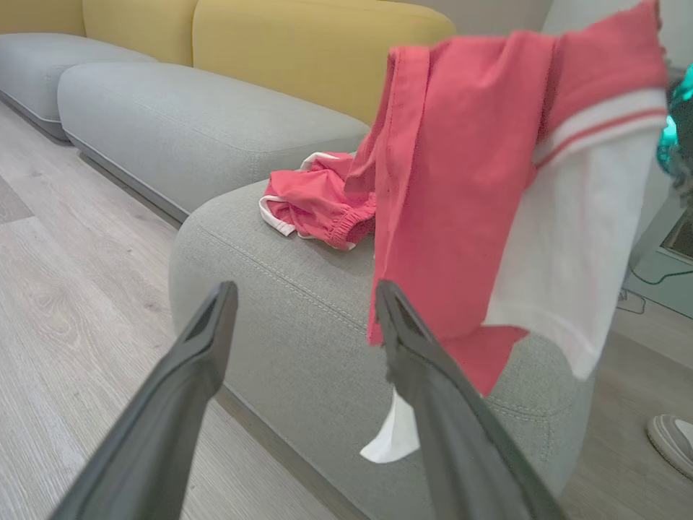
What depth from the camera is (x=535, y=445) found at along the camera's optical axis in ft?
1.116

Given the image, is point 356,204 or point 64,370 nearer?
point 356,204

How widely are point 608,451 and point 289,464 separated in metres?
0.652

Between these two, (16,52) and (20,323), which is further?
(16,52)

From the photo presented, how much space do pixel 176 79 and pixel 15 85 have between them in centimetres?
107.4

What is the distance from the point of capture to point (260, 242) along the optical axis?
1.516ft

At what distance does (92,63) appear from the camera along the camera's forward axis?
1272 millimetres

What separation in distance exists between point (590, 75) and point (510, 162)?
49mm

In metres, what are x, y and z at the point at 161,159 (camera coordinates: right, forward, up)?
(-0.522, 0.939, 0.282)

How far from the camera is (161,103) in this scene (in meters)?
0.946

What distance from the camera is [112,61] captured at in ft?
4.498

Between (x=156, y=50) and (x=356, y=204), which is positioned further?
(x=156, y=50)

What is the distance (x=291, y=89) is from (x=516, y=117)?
1313 millimetres

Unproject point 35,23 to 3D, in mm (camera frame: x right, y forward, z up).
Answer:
(-1954, 1914, 1491)

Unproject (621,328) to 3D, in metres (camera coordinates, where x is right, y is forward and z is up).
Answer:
(0.826, 1.114, -0.207)

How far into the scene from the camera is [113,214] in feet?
3.524

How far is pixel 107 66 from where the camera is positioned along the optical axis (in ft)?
3.957

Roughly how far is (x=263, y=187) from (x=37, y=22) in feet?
8.645

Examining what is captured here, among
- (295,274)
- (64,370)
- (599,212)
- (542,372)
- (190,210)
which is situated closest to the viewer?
(599,212)

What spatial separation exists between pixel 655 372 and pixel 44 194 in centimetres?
193.6

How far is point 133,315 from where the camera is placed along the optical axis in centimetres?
75.6

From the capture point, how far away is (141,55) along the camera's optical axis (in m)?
1.575

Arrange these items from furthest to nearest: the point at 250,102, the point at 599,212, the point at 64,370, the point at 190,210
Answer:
the point at 250,102, the point at 190,210, the point at 64,370, the point at 599,212
